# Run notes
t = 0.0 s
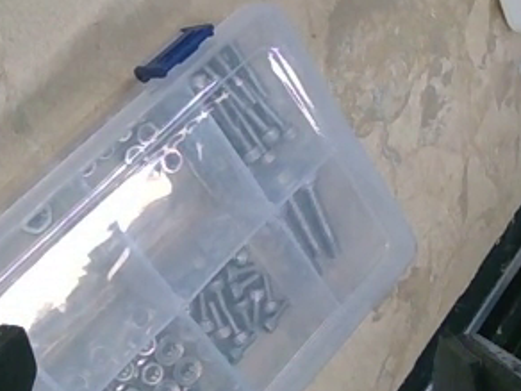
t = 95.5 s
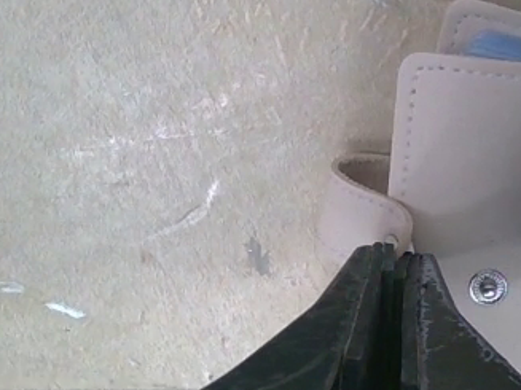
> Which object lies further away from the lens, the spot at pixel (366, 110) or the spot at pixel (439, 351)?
the spot at pixel (366, 110)
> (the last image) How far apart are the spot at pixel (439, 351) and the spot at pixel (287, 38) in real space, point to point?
0.101 metres
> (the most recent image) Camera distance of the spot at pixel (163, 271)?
0.195 metres
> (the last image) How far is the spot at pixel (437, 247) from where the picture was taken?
0.156 metres
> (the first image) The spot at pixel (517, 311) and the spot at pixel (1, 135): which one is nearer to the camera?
the spot at pixel (1, 135)
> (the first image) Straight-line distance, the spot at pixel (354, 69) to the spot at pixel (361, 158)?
0.067 metres
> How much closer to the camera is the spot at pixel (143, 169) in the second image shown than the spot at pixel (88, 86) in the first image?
0.112 metres
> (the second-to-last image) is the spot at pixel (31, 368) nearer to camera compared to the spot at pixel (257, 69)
yes
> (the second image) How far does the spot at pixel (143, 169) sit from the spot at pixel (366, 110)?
0.058 metres
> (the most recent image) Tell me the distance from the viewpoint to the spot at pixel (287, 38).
0.168 metres
